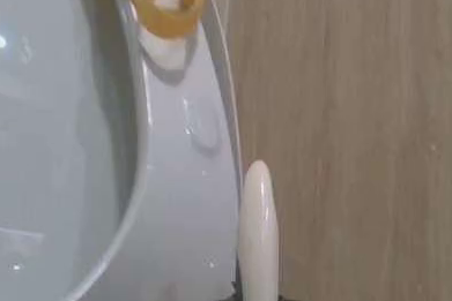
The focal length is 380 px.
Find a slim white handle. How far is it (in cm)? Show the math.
Pixel: (258, 220)
Endpoints: (238, 257), (278, 257)
Apparent size = 278 - 238 = 40 px
Actual size ≈ 1.8 cm
Distance = focal length * actual size / apparent size = 380 * 1.8 / 40 = 17.1 cm
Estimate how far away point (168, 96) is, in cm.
28.8
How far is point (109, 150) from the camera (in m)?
0.280
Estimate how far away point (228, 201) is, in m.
0.298
